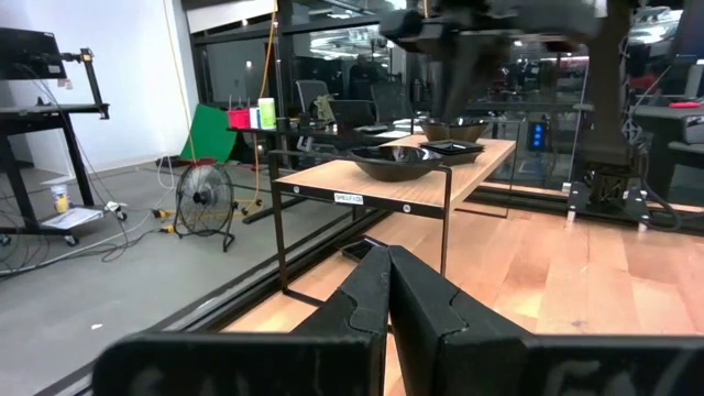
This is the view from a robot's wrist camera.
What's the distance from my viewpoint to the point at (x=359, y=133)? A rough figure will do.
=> 247 centimeters.
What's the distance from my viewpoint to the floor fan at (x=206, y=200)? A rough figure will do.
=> 274 centimeters.
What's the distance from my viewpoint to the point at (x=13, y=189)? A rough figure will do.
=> 266 centimeters.
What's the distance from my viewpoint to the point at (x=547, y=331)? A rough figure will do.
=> 37 centimeters.
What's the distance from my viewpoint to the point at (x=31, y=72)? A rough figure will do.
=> 264 centimeters.
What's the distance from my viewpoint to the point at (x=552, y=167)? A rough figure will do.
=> 297 centimeters.
